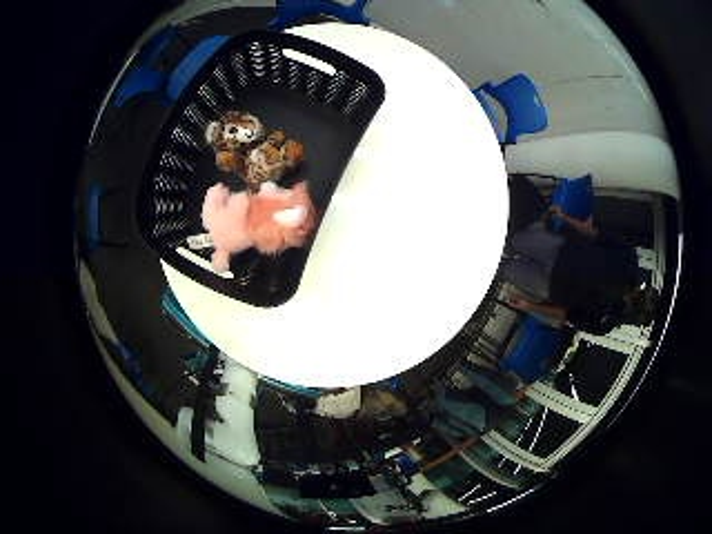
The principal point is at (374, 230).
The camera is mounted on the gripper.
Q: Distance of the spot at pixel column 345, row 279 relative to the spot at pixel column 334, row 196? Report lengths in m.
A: About 0.174 m
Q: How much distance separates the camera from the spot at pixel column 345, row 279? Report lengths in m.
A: About 0.343 m
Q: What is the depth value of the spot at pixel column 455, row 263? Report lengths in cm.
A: About 46.2 cm
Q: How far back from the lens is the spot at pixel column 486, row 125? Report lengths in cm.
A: About 49.3 cm
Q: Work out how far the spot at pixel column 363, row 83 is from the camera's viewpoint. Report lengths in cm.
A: About 21.7 cm
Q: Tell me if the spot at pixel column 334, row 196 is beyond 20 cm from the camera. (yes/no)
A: Yes
